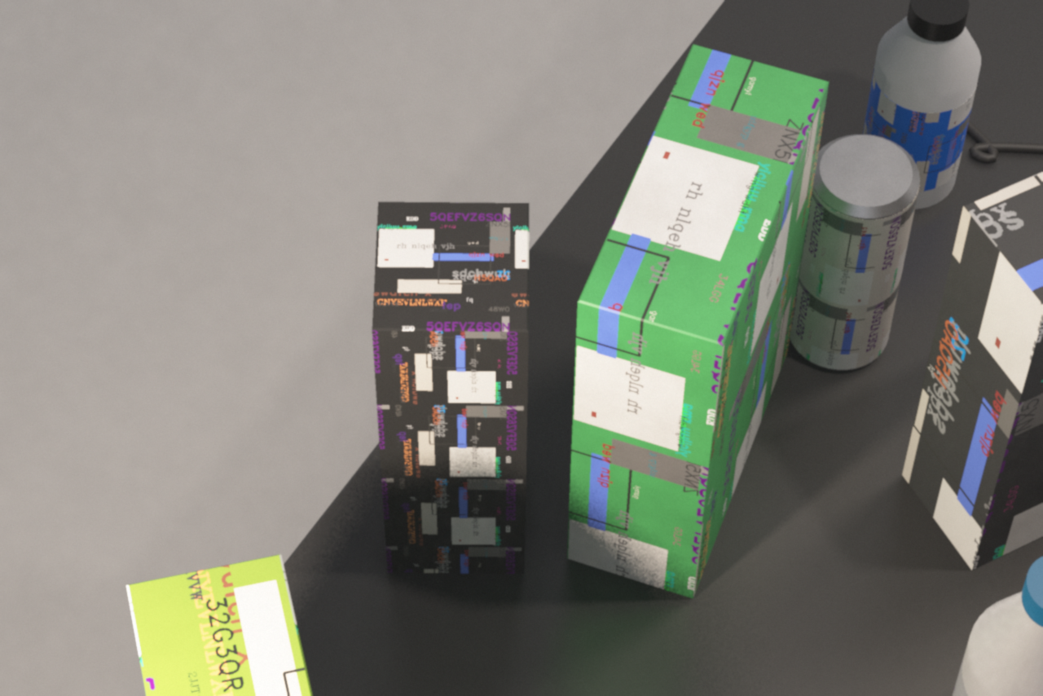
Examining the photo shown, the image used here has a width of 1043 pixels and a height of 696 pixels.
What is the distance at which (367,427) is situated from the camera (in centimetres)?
216.6

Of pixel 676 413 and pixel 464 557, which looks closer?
pixel 676 413

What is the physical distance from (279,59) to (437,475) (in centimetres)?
122.7

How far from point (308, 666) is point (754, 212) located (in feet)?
1.03

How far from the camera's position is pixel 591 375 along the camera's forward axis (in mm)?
1176

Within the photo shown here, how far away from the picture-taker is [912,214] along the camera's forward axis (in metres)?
1.29

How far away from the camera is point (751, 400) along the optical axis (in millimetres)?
1288

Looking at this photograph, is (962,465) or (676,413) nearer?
(676,413)

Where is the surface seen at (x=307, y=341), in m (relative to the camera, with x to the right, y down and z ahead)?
(-0.179, -0.006, 2.217)

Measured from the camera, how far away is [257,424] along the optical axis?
2167 millimetres

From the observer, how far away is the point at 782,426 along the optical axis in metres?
1.35

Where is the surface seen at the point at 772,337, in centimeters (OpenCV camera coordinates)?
(12.3, -0.5, 129.7)

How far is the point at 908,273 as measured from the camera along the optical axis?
141.4 cm

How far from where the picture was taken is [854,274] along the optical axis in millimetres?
1305

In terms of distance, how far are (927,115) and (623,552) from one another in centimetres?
28.9

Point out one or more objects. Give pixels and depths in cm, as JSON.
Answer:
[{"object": "can", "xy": [854, 251], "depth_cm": 129.1}]

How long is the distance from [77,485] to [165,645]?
3.670ft

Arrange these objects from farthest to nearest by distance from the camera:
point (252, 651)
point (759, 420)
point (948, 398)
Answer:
point (759, 420) → point (948, 398) → point (252, 651)
